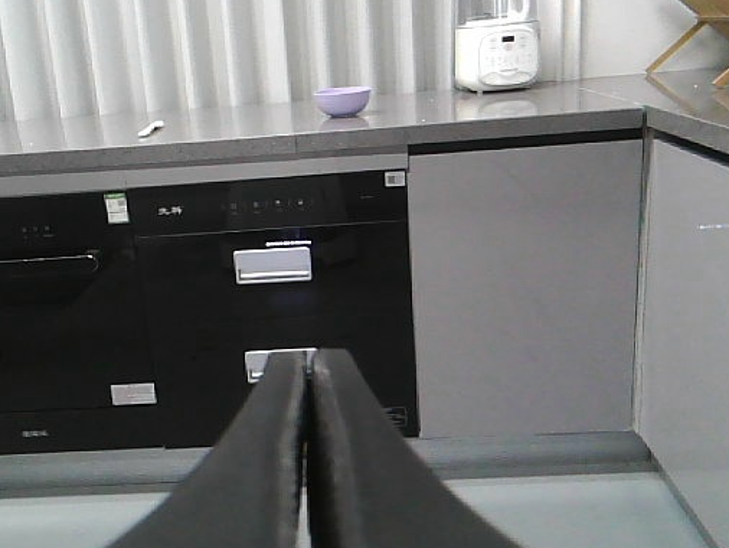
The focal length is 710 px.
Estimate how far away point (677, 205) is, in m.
1.325
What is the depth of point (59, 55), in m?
2.049
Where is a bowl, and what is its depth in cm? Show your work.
Location: (345, 101)
Opposite edges: (316, 101), (366, 101)
Apparent span = 366 - 316 = 50 px
Actual span ≈ 11.1 cm
Depth = focal length · actual span / apparent span = 710 · 11.1 / 50 = 157.6 cm
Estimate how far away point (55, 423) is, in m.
1.645
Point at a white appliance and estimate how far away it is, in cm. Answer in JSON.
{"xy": [494, 9], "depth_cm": 182.5}
